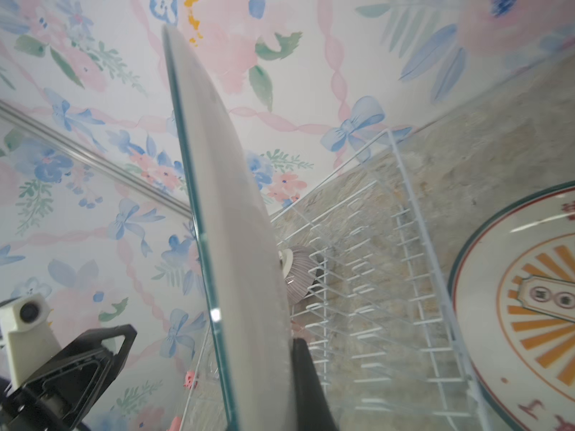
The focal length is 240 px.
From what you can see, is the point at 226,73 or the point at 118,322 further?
the point at 118,322

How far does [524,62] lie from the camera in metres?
0.351

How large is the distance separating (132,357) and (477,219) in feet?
3.006

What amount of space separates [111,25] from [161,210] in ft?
1.887

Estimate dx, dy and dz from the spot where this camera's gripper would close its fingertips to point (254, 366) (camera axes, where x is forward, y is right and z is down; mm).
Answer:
(-41, -3, -19)

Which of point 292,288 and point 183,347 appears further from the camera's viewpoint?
point 183,347

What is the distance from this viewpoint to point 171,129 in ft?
2.071

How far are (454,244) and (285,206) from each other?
52.1cm

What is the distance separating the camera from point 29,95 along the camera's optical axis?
653 millimetres

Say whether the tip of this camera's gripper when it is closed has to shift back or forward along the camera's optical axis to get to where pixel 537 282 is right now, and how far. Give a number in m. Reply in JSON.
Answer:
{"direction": "forward", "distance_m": 0.116}

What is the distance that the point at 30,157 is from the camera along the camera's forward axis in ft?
2.326

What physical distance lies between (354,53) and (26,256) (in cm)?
93.3

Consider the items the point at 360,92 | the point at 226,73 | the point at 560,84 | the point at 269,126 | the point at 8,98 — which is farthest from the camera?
the point at 8,98

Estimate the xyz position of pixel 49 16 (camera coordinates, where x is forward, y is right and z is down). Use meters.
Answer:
(0.468, -0.478, -0.376)

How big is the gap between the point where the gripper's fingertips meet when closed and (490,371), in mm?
206

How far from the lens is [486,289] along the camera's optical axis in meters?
0.230

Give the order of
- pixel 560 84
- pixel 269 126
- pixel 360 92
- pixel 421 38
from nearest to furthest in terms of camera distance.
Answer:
pixel 560 84 → pixel 421 38 → pixel 360 92 → pixel 269 126

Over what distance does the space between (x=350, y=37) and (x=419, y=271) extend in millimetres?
340

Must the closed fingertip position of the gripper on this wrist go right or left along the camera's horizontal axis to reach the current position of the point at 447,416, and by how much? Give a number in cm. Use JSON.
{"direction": "right", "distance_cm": 15.6}

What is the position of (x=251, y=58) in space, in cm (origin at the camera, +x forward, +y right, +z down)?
(43.9, -6.7, -26.8)

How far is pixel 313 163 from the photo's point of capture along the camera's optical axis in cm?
60.5

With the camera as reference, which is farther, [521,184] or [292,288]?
[292,288]

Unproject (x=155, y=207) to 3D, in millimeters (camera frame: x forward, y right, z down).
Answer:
(894, -497, -28)

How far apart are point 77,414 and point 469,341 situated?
0.381 meters

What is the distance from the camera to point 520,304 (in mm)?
211

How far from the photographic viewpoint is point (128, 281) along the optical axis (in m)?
0.774

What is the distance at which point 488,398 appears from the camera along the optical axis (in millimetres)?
189
